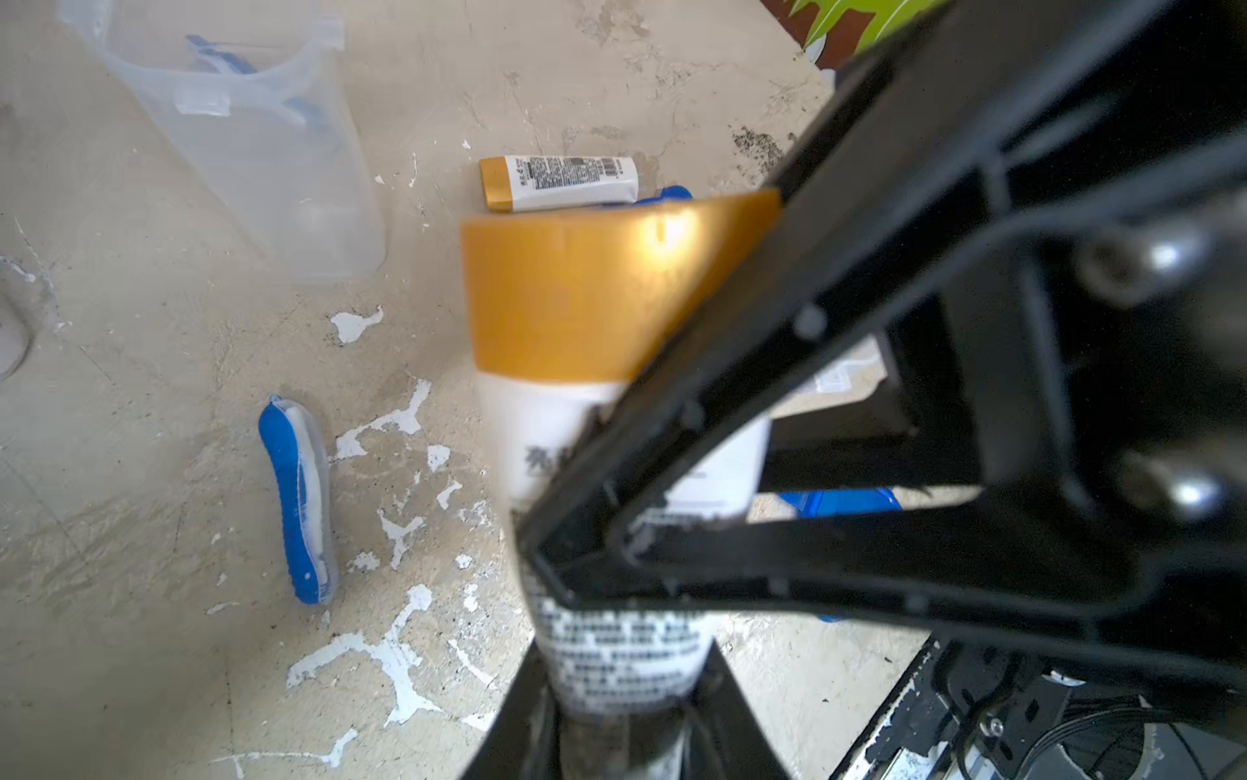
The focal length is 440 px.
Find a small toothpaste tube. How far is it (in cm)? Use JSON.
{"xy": [526, 182], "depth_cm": 31.8}
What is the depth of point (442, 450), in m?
0.269
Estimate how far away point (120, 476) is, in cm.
22.6
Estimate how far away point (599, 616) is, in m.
0.066
